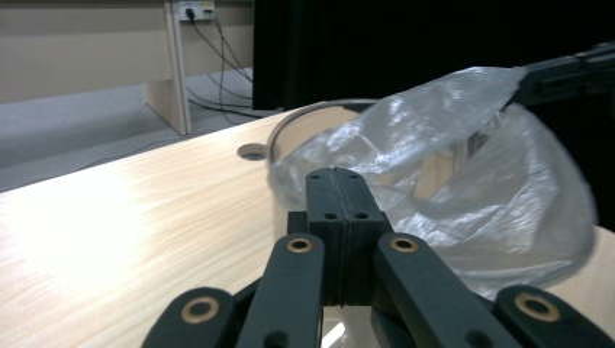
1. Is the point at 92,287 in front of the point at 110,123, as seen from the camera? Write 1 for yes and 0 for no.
1
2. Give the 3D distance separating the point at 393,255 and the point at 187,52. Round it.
Approximately 1.67m.
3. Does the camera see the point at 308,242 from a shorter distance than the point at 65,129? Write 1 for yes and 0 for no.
1
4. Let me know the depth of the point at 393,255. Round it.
Its depth is about 0.07m.
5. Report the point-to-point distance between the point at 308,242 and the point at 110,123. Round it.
Best guess: 2.07m.
